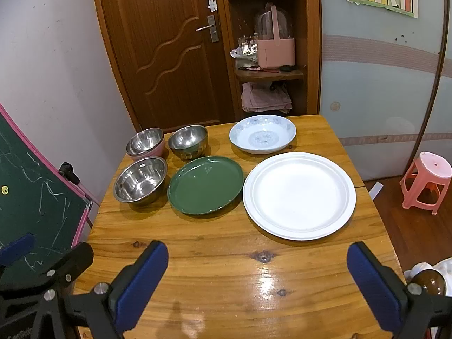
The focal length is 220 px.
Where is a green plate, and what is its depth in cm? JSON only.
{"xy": [207, 184], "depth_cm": 47.7}
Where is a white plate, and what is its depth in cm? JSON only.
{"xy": [296, 195], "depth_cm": 43.6}
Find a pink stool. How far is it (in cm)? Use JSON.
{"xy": [433, 168], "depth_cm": 92.9}
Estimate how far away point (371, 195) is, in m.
1.233
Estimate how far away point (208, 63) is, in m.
1.301
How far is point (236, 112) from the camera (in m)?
1.597
